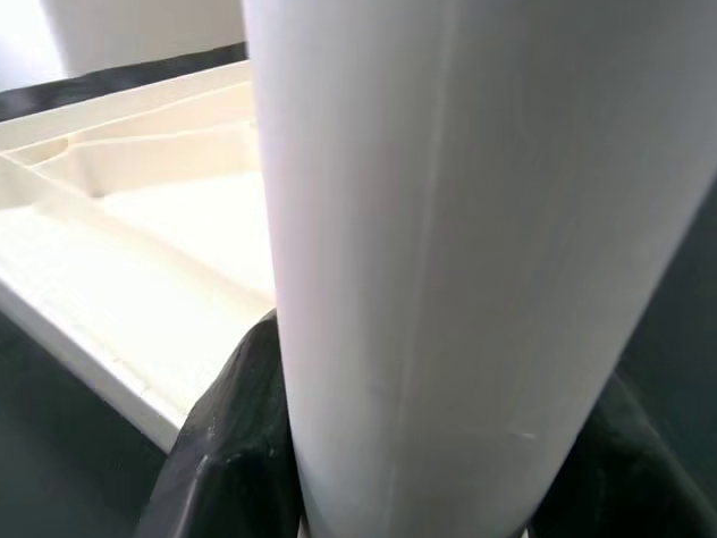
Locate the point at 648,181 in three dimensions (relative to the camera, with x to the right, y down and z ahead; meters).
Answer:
(0.029, -0.009, 0.045)

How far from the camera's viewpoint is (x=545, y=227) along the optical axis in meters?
0.046

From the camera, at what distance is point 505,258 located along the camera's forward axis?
47mm

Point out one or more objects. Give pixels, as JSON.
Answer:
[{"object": "leg", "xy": [472, 248]}]

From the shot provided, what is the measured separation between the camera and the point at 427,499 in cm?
5.5

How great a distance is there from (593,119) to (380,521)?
0.169 feet

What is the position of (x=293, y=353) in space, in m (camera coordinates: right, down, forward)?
(-0.008, 0.010, 0.057)

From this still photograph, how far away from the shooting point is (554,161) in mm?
42

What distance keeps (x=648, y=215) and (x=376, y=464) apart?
41 millimetres

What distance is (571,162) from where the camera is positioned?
1.68 inches

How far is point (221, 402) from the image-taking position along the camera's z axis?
0.196 ft

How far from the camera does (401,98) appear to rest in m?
0.042

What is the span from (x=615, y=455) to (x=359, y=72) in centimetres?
5.3

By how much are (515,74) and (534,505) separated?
0.177 ft

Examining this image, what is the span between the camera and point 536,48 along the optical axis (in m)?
0.038
